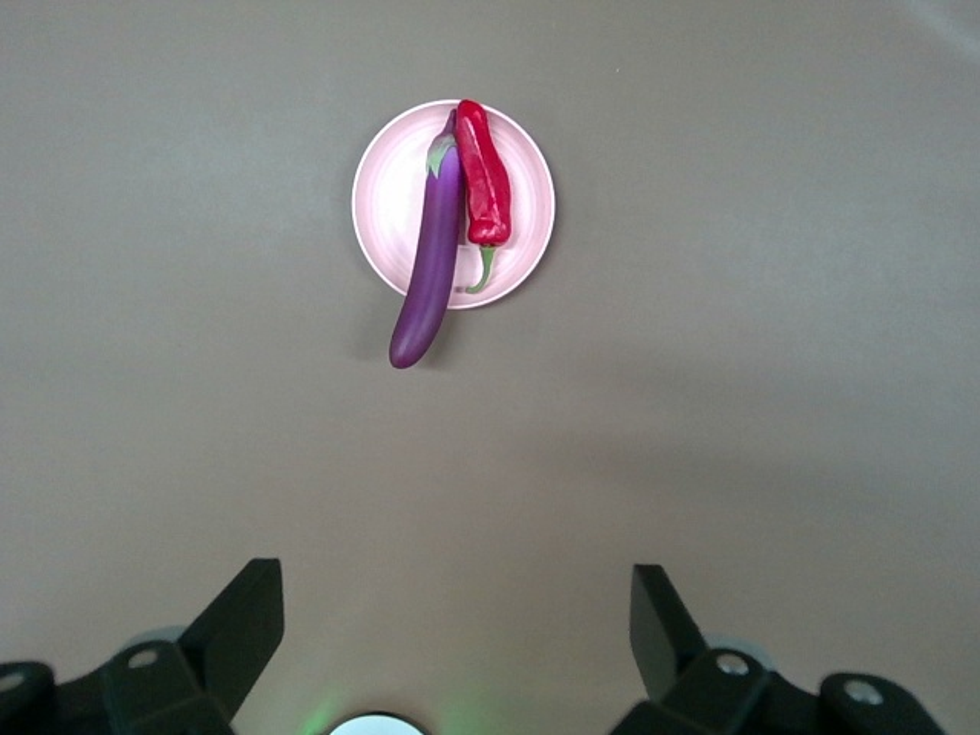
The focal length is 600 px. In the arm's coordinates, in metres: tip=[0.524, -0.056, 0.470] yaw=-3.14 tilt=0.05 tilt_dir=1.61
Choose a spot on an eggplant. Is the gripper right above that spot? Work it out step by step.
Eggplant: at (427, 274)
Going straight down, the gripper lands at: (484, 370)
Error right in the picture ≈ -0.050 m
Error up in the picture ≈ 0.100 m
Picture right, in the arm's axes = (cos(yaw), sin(yaw)) = (cos(-3.14), sin(-3.14)) = (-1.000, -0.002)
Picture up, in the arm's axes = (-sin(yaw), cos(yaw)) = (0.002, -1.000)
Move = error right × picture right + error up × picture up = -0.050 × (-1.000, -0.002) + 0.100 × (0.002, -1.000) = (0.050, -0.100) m
Target = tip + move = (0.524, -0.056) + (0.050, -0.100) = (0.574, -0.156) m
Length of the move = √(0.050² + (-0.100)²) = 0.112 m
Lined up (within 0.02 m)? 0.112 ≥ 0.02, so no
